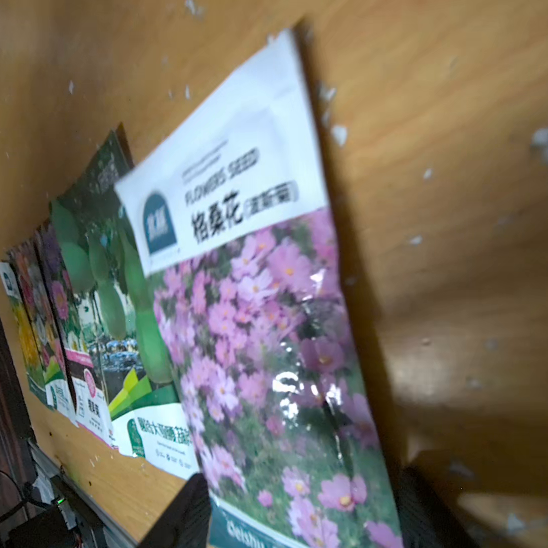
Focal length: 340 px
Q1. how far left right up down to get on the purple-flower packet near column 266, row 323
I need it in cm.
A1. Left by 1.0 centimetres; up by 3.4 centimetres

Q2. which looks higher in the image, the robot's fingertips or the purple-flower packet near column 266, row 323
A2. The purple-flower packet near column 266, row 323

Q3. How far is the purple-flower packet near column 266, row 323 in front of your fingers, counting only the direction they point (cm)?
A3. 3.0 centimetres

